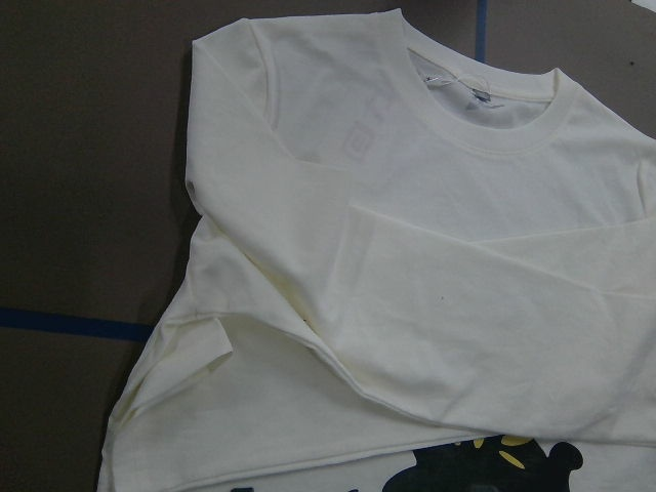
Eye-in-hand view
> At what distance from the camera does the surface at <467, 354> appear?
~345 mm
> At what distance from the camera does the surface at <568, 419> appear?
~362 mm
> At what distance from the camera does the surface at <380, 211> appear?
~347 mm
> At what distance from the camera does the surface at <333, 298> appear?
~320 mm
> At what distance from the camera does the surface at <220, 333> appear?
~281 mm
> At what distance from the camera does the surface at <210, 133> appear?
~315 mm
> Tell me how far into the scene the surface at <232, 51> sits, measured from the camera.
~334 mm
